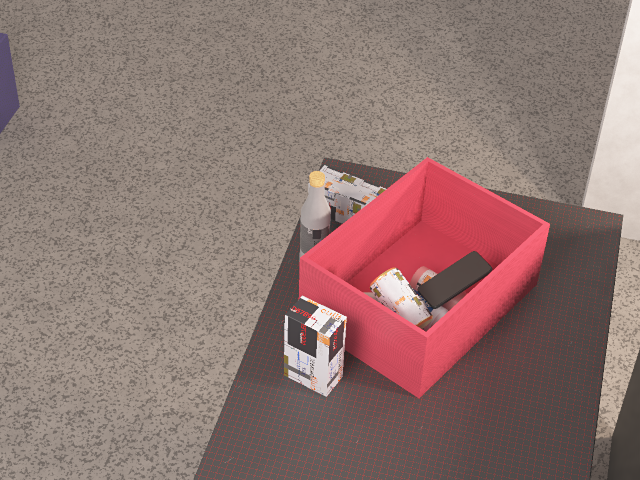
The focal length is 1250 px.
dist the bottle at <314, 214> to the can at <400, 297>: 26 centimeters
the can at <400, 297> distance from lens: 234 centimeters
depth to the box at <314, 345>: 226 centimeters
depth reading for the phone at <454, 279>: 244 centimeters
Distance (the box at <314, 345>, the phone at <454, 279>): 34 centimeters
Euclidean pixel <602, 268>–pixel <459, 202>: 33 centimeters
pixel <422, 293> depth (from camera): 244 centimeters
